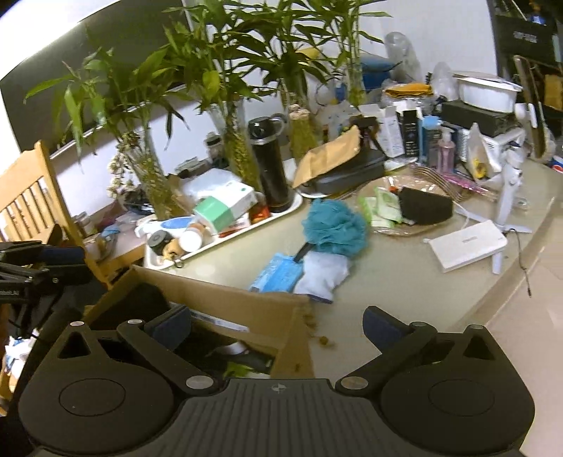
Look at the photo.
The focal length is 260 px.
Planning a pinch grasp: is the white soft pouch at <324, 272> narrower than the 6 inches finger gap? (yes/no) Yes
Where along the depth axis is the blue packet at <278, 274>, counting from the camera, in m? 0.491 metres
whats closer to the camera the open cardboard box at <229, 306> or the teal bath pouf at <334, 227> The open cardboard box
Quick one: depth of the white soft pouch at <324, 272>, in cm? 44.0 centimetres
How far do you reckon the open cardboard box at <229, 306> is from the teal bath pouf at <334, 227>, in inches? 9.8 inches
